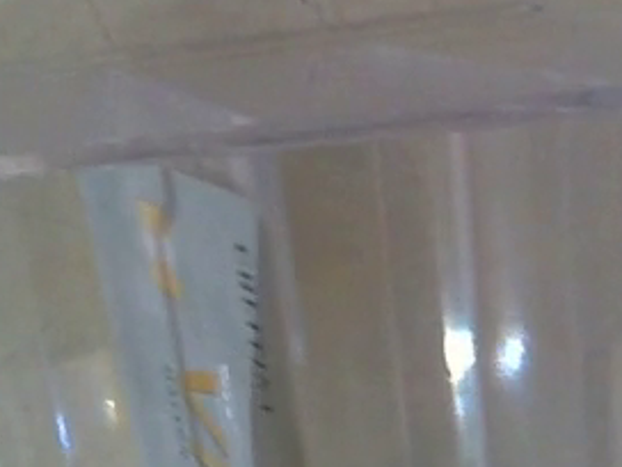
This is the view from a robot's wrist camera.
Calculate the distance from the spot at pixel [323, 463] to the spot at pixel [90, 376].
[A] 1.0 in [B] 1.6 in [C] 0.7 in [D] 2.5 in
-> B
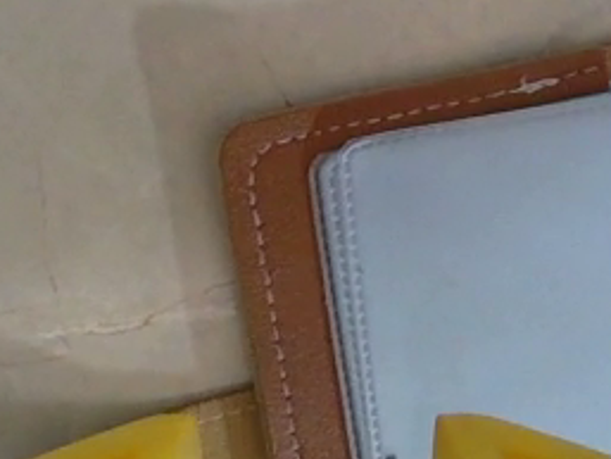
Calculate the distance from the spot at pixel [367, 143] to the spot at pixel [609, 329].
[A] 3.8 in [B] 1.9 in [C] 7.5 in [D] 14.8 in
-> B
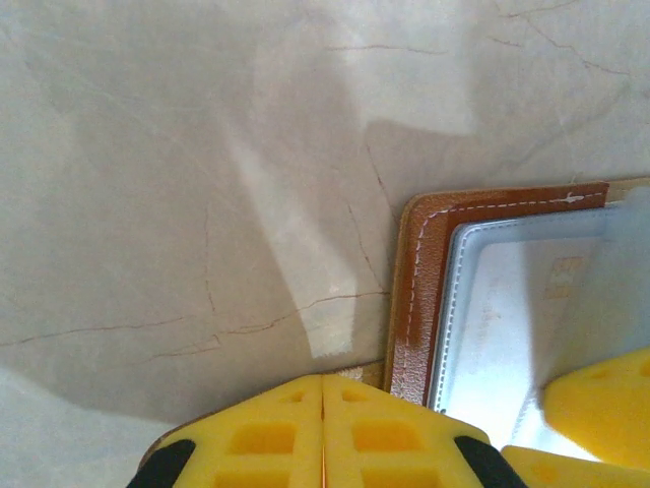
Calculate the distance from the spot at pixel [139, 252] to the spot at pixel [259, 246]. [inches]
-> 0.8 in
